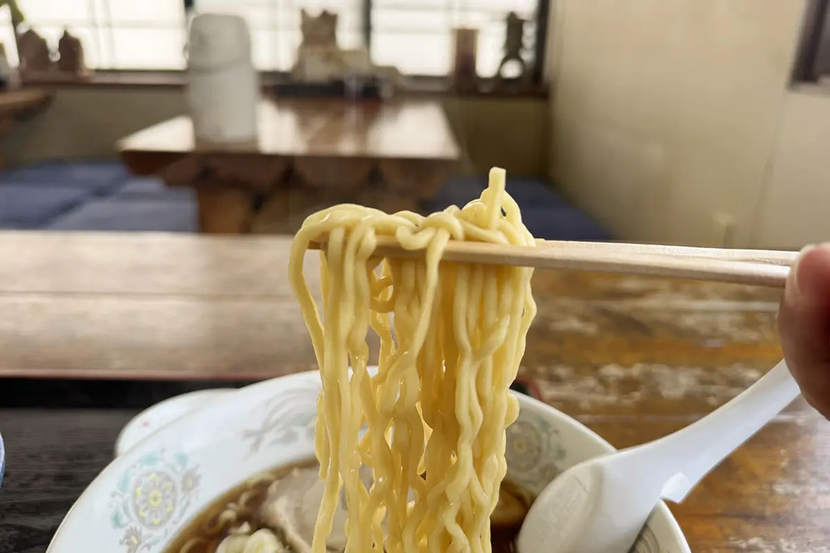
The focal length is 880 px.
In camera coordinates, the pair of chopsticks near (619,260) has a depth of 25.6 cm.
